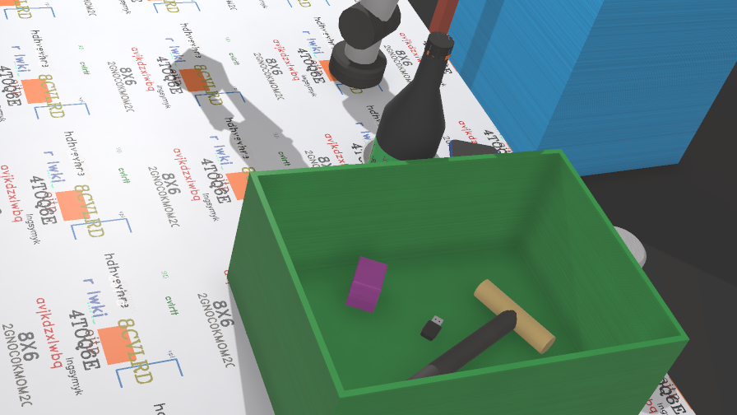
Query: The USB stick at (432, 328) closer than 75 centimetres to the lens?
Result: No
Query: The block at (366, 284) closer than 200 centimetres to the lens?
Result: Yes
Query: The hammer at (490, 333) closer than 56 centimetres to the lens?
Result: No
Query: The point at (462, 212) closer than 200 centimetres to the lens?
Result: Yes
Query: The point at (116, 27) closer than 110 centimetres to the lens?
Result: No
